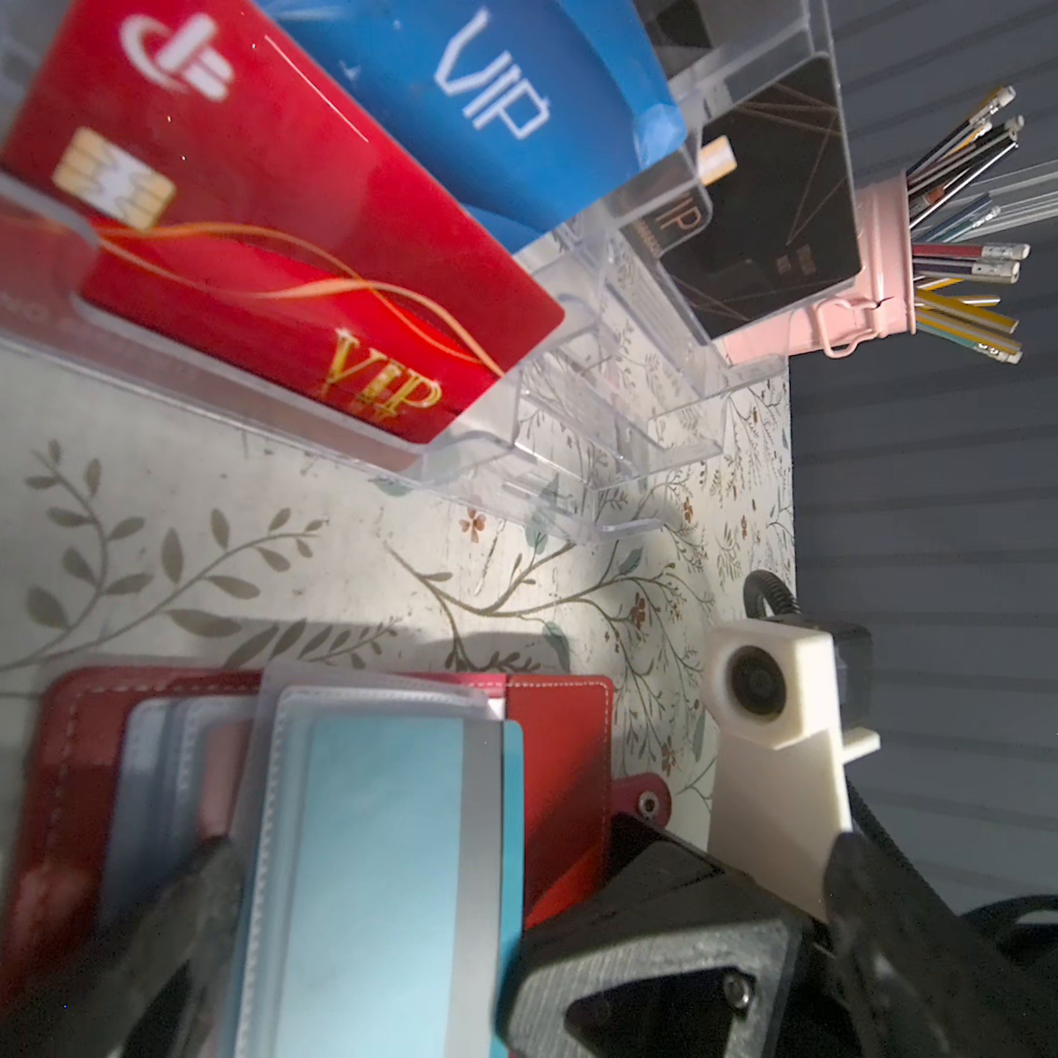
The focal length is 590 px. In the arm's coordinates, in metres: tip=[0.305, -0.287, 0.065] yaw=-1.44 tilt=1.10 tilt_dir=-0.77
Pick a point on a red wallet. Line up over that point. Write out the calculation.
Red wallet: pixel (559, 707)
Spot straight below the gripper: (370, 831)
Gap right in the picture ≈ 0.085 m
Gap up in the picture ≈ 0.010 m
Picture right, in the arm's axes = (cos(yaw), sin(yaw)) = (cos(-1.44), sin(-1.44)) = (0.130, -0.991)
Picture up, in the arm's axes = (-sin(yaw), cos(yaw)) = (0.991, 0.130)
Move = gap right × picture right + gap up × picture up = 0.085 × (0.130, -0.991) + 0.010 × (0.991, 0.130) = (0.021, -0.083) m
New position = tip + move = (0.305, -0.287) + (0.021, -0.083) = (0.326, -0.370) m
Distance to move = √(0.021² + (-0.083)²) = 0.086 m
Lined up before the move (within 0.02 m)? 0.086 ≥ 0.02, so no
